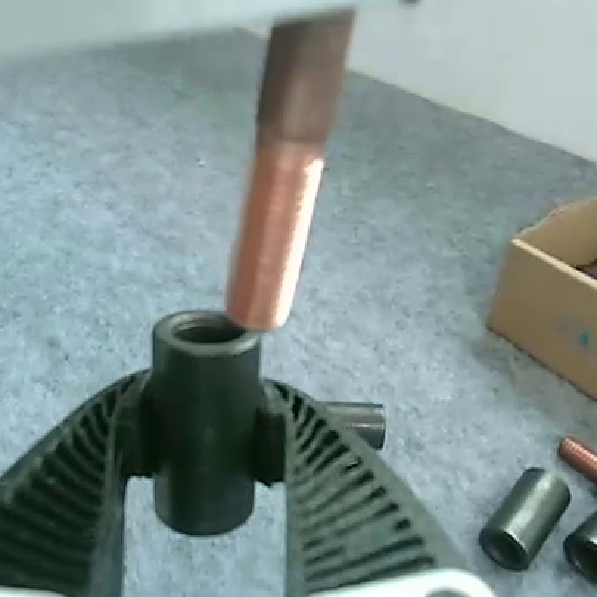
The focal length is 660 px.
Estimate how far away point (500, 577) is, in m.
0.224
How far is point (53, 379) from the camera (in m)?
0.292
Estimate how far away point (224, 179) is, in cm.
44.3
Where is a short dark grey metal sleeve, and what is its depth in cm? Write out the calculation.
Pixel: (516, 534)
Endpoints: (496, 560), (554, 477)
Size in the image = sqrt((554 - 496)**2 + (560 - 477)**2) = 101 px
Actual size ~ 3.6 cm
Distance = focal length * actual size / size in the image = 660 * 3.6 / 101 = 23.5 cm
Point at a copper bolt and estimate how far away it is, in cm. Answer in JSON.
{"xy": [302, 78], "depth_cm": 7.7}
